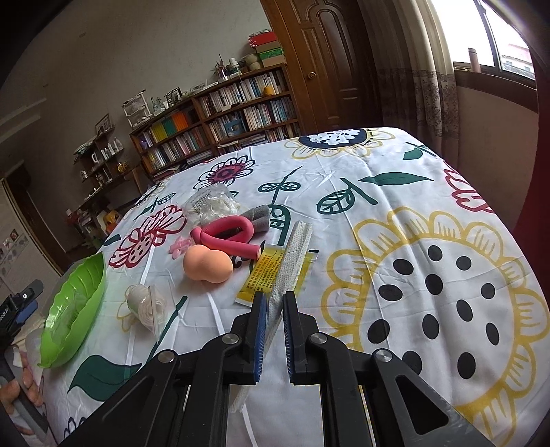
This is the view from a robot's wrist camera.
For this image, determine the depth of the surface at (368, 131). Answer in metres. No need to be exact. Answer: It's 0.41 m away.
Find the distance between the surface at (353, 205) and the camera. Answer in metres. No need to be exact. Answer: Looks like 0.24 m.
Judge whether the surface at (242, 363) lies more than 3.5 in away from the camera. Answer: no
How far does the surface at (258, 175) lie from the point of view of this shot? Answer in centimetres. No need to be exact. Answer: 38 cm.
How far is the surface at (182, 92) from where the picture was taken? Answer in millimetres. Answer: Depth: 1475 mm.
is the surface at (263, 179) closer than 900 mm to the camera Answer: yes
